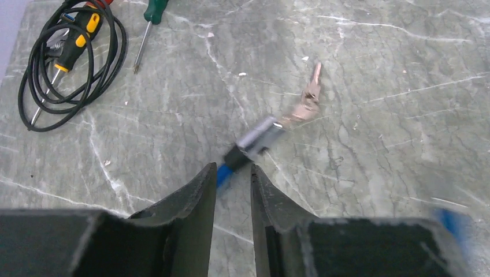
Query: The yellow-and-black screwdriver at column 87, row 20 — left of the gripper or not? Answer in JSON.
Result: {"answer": true}
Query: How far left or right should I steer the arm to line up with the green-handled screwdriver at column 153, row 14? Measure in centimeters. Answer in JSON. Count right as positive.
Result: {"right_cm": -11.5}
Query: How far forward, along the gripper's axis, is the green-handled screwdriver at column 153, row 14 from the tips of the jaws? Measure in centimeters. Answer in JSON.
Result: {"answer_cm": 25.2}
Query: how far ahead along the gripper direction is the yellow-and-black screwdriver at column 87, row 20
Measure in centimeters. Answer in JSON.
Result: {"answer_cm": 27.3}
